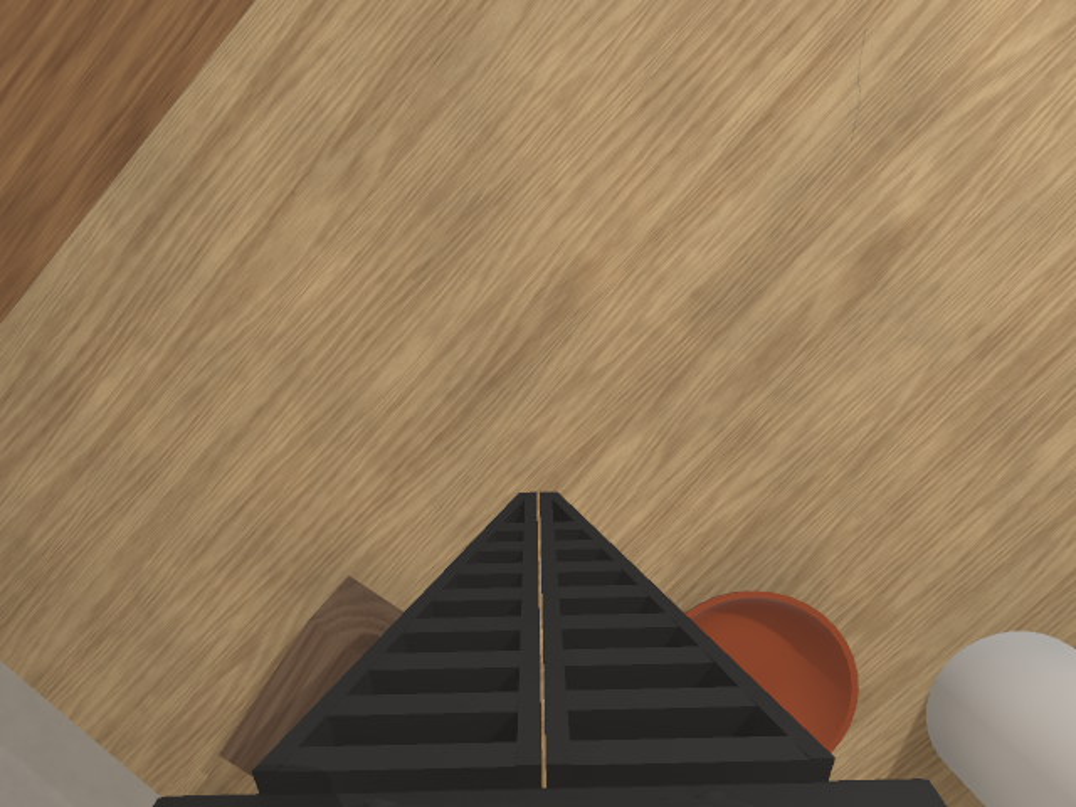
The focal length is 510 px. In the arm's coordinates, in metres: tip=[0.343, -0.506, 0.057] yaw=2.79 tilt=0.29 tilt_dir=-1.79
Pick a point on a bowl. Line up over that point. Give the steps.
Bowl: at (787, 656)
Where the gripper would land: (546, 439)
Offset right in the image ≈ 0.111 m
Offset up in the image ≈ -0.104 m
Image right, in the arm's axes = (cos(yaw), sin(yaw)) = (cos(2.79), sin(2.79)) = (-0.939, 0.344)
Image up, in the arm's axes = (-sin(yaw), cos(yaw)) = (-0.344, -0.939)
Move = offset right * image right + offset up * image up = 0.111 * (-0.939, 0.344) + (-0.104) * (-0.344, -0.939) = (-0.068, 0.136) m
Target = tip + move = (0.343, -0.506) + (-0.068, 0.136) = (0.275, -0.370) m
Length of the move = sqrt((-0.068)^2 + 0.136^2) = 0.152 m
Lined up to begin with (within 0.02 m)? 0.152 >= 0.02, so no
